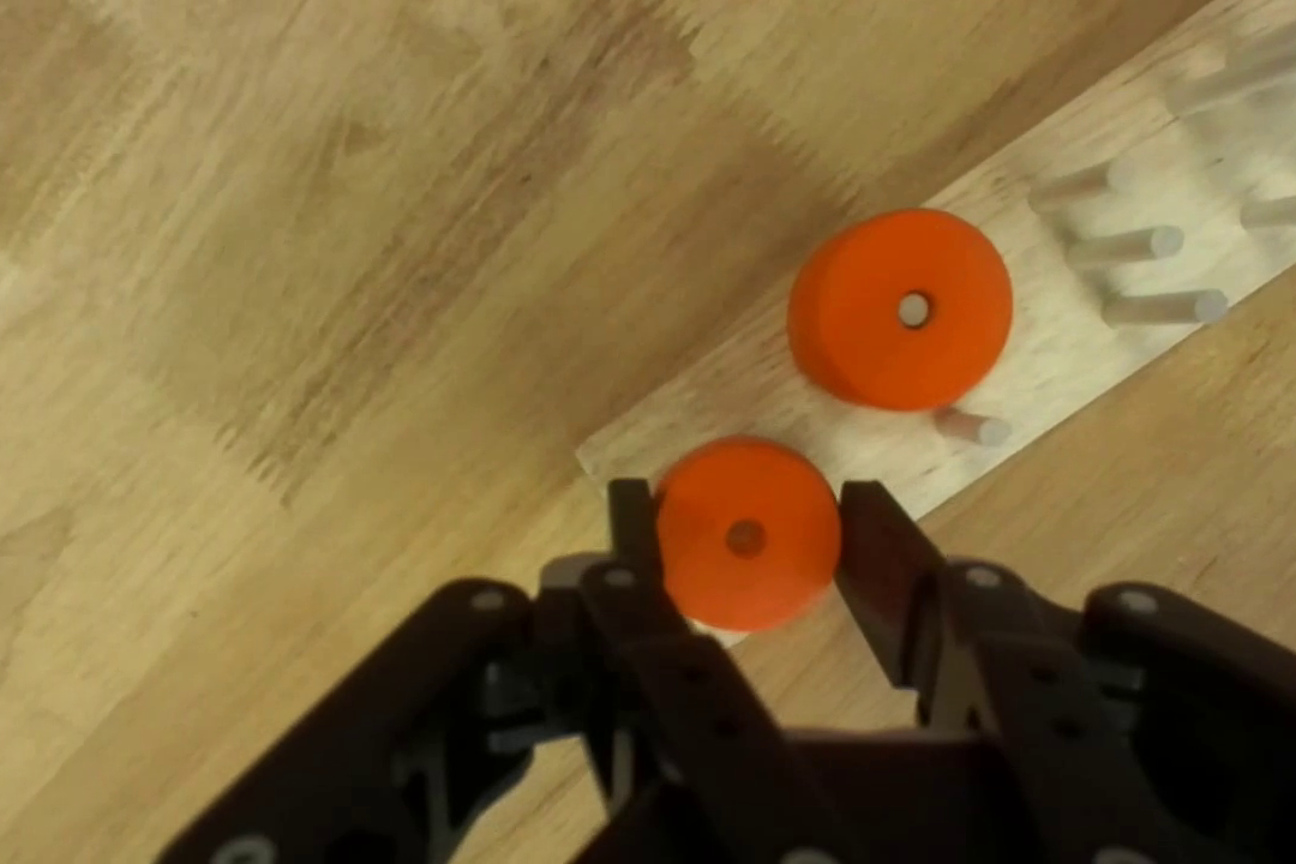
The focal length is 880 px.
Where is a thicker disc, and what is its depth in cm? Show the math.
Location: (883, 321)
Edge pixels: (900, 211), (900, 411)
Apparent size = 411 - 211 = 200 px
Real size ≈ 3.5 cm
Depth = focal length × real size / apparent size = 880 × 3.5 / 200 = 15.4 cm
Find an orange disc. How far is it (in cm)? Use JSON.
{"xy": [748, 575], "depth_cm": 15.8}
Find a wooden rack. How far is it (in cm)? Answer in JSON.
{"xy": [1051, 359], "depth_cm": 18.9}
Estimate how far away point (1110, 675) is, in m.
0.115
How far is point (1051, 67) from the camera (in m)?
0.186
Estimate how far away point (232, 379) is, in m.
0.191
